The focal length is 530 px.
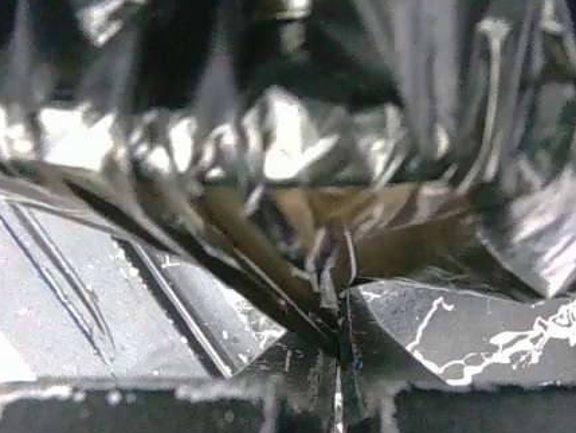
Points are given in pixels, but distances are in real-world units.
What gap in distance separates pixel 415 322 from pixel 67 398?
31.1cm

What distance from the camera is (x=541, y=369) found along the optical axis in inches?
12.28

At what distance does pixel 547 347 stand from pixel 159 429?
1.080 feet

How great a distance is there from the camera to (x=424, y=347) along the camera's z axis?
1.077 ft

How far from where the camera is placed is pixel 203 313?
0.369 meters

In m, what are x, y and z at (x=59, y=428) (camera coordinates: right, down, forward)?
(-0.014, 0.013, 0.034)

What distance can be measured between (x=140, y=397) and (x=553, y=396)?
27 millimetres

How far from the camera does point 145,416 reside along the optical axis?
0.113 ft

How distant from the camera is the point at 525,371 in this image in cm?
31.5

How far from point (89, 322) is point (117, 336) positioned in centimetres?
2.2

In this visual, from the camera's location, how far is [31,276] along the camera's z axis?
1.251ft

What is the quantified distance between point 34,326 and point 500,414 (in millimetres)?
410

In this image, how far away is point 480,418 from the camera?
0.032 meters

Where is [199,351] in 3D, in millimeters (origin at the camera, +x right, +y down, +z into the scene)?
(-61, 93, 370)

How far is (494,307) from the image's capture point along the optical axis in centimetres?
31.1

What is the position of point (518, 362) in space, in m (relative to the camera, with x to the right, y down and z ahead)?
(0.145, 0.092, 0.315)

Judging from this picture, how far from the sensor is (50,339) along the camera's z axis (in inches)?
15.28
